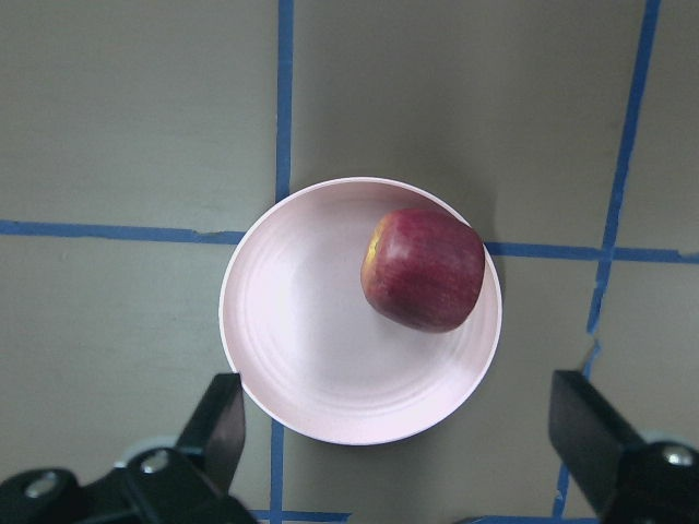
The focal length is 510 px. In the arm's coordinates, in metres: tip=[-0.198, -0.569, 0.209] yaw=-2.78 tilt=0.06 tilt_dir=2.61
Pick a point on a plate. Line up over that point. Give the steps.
Plate: at (345, 376)
Spot straight below the gripper: (372, 258)
Error right in the image ≈ -0.020 m
Error up in the image ≈ -0.107 m
Image right, in the arm's axes = (cos(yaw), sin(yaw)) = (cos(-2.78), sin(-2.78)) = (-0.935, -0.354)
Image up, in the arm's axes = (-sin(yaw), cos(yaw)) = (0.354, -0.935)
Move = error right * image right + error up * image up = -0.020 * (-0.935, -0.354) + (-0.107) * (0.354, -0.935) = (-0.019, 0.107) m
Target = tip + move = (-0.198, -0.569) + (-0.019, 0.107) = (-0.217, -0.462) m
Length of the move = sqrt((-0.019)^2 + 0.107^2) = 0.109 m
Already lined up (within 0.02 m)? 0.109 >= 0.02, so no
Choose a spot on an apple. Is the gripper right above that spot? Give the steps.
Apple: at (423, 266)
Spot straight below the gripper: (372, 258)
Error right in the image ≈ 0.028 m
Error up in the image ≈ -0.001 m
Image right, in the arm's axes = (cos(yaw), sin(yaw)) = (cos(-2.78), sin(-2.78)) = (-0.935, -0.354)
Image up, in the arm's axes = (-sin(yaw), cos(yaw)) = (0.354, -0.935)
Move = error right * image right + error up * image up = 0.028 * (-0.935, -0.354) + (-0.001) * (0.354, -0.935) = (-0.027, -0.009) m
Target = tip + move = (-0.198, -0.569) + (-0.027, -0.009) = (-0.225, -0.578) m
Length of the move = sqrt((-0.027)^2 + (-0.009)^2) = 0.028 m
Lined up (within 0.02 m)? 0.028 >= 0.02, so no
